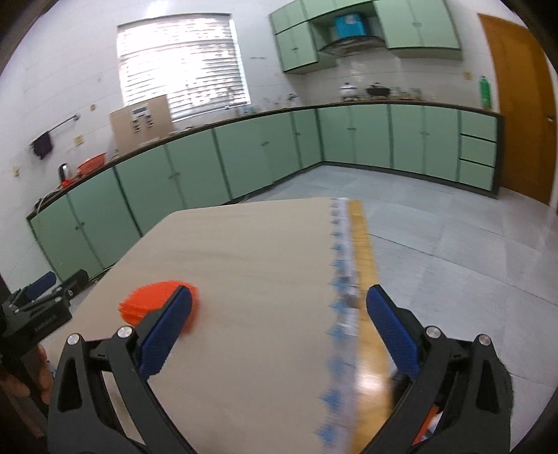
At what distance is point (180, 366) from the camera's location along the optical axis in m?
0.188

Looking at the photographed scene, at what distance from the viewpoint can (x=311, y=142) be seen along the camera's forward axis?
2362 mm

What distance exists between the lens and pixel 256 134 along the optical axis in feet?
6.118

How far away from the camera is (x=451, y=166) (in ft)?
4.667

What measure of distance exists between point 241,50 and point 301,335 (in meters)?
2.882

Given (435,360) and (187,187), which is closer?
(435,360)

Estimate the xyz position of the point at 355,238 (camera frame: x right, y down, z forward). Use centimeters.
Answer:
(13.2, 1.6, 36.0)

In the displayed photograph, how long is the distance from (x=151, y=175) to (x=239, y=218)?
1306mm

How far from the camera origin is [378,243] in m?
1.105

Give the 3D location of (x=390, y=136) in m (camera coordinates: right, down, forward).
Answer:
(1.080, -0.910, 1.780)

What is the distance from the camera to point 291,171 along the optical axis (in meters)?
2.292

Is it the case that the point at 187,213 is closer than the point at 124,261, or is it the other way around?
the point at 124,261

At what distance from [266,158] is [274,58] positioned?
1615 millimetres

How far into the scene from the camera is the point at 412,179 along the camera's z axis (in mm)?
1776

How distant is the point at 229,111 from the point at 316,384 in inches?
99.06

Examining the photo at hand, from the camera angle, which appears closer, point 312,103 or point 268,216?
point 268,216

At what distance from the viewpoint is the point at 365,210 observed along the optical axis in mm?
1435
